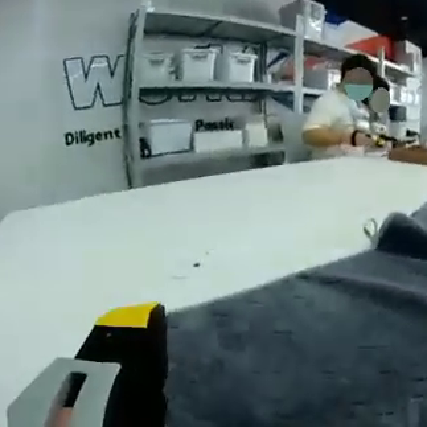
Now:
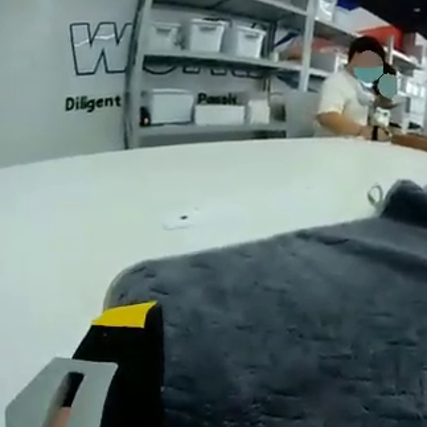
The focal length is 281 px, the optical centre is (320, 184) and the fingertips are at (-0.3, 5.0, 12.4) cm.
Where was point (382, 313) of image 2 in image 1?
[377, 347]
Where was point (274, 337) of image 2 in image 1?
[283, 374]
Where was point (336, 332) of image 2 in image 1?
[336, 366]
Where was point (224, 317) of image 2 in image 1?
[239, 360]
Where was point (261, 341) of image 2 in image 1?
[272, 378]
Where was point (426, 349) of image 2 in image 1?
[414, 376]
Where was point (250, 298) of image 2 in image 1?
[260, 340]
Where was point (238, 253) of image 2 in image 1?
[246, 299]
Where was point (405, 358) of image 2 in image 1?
[396, 386]
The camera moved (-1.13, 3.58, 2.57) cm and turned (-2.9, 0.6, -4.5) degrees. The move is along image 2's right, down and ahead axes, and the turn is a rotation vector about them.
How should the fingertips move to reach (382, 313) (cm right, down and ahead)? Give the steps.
Match in image 1: (377, 347)
Lens distortion: large, but it has little effect on this depth
Corrected for the turn = (377, 347) rotated by (2.9, -0.6, 4.5) degrees = (360, 332)
Shift in x = 360 - 382 = -22 px
Pixels from centre = 360 - 320 = 40 px
Depth = (focal length · move right - pixels from centre · move ahead) / shift = (281 · (-1.13) - 40 · 2.57) / (-22) = (-317.53 - 102.8) / (-22) = -420.33 / (-22) = 19.1 cm
Right of the camera ≈ 4.7 cm
Down from the camera ≈ 9.7 cm
From the fingertips = (right, down, depth) - fingertips = (4.7, 9.7, 19.1) - (-0.3, 5.0, 12.4) = (5.0, 4.7, 6.7) cm
Is that point where the fingertips would close? no
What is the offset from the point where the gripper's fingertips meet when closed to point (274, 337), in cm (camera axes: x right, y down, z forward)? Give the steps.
Match in image 1: (283, 374)
Lens distortion: too large to triangulate
Depth by eye ≈ 15.8 cm
Right of the camera ≈ -2.9 cm
Down from the camera ≈ 9.7 cm
From the fingertips = (right, down, depth) - fingertips = (-2.9, 9.7, 15.8) - (-0.3, 5.0, 12.4) = (-2.6, 4.7, 3.4) cm
Is that point where the fingertips would close? no
